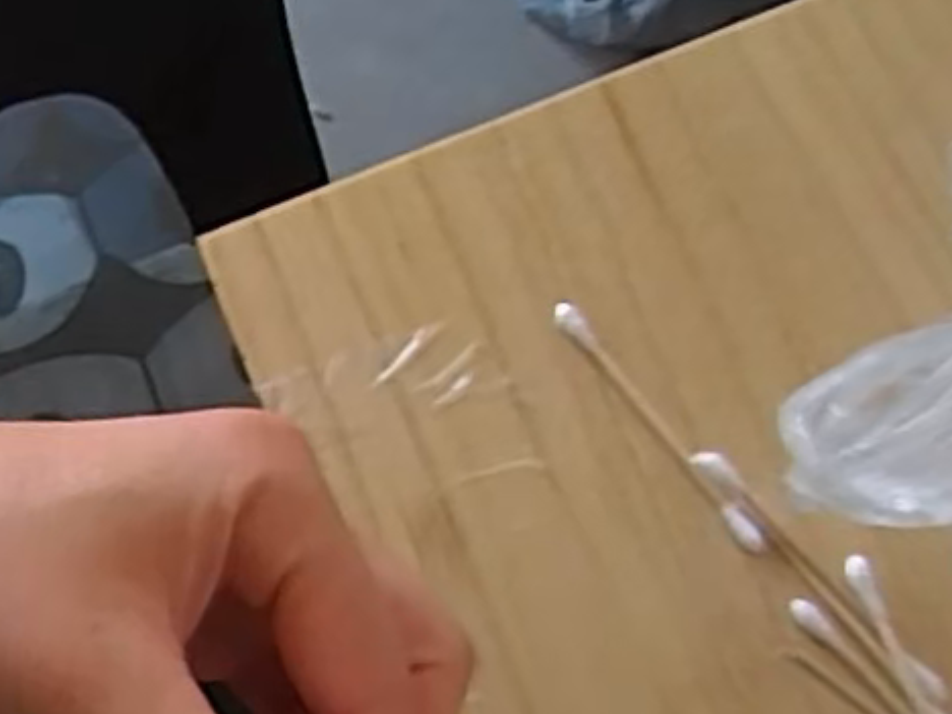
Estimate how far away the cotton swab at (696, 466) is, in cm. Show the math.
Endpoints: (563, 302), (771, 551)
Physical size ≈ 7.5 cm
Size in pixels = √((771 - 563)² + (551 - 302)²) = 324 px
Focal length ≈ 1370 px
Depth = focal length · physical size / size in pixels = 1370 · 7.5 / 324 = 31.7 cm
